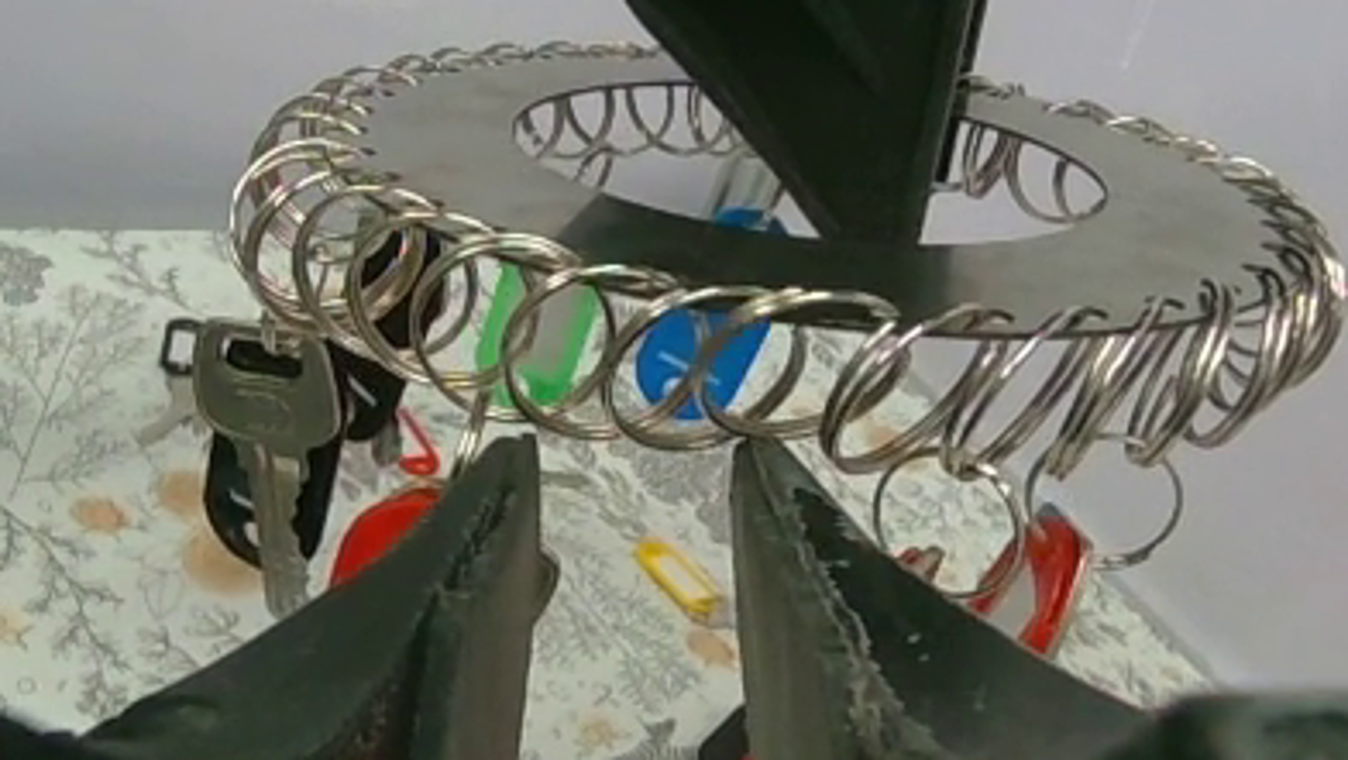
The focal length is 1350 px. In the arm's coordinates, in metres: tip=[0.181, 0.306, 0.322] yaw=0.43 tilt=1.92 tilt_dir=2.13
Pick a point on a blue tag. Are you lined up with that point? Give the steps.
Blue tag: at (675, 342)
Going straight down, the gripper lands at: (638, 465)
Error right in the picture ≈ -0.002 m
Error up in the picture ≈ 0.001 m
Picture right, in the arm's axes = (cos(yaw), sin(yaw)) = (cos(0.43), sin(0.43)) = (0.909, 0.417)
Picture up, in the arm's axes = (-sin(yaw), cos(yaw)) = (-0.417, 0.909)
Move = error right × picture right + error up × picture up = -0.002 × (0.909, 0.417) + 0.001 × (-0.417, 0.909) = (-0.002, 0.000) m
Target = tip + move = (0.181, 0.306) + (-0.002, 0.000) = (0.179, 0.306) m
Distance to move = √((-0.002)² + 0.000²) = 0.002 m
Lined up (within 0.02 m)? 0.002 < 0.02, so yes
